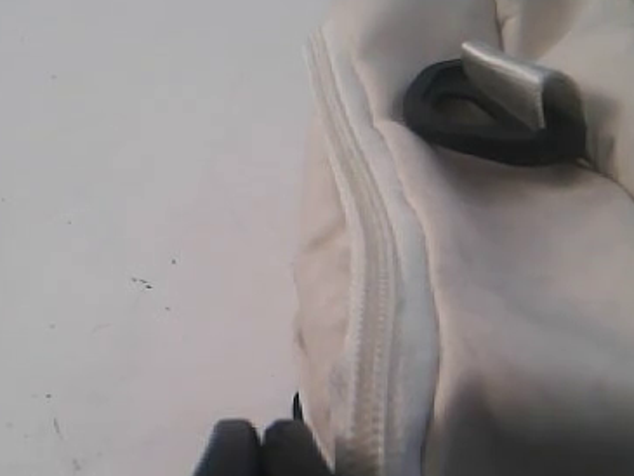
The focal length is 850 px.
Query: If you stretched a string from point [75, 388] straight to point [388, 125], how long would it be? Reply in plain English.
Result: Best guess: 155mm.
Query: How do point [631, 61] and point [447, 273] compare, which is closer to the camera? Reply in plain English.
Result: Should be point [447, 273].
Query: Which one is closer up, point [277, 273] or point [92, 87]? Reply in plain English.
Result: Going with point [277, 273].
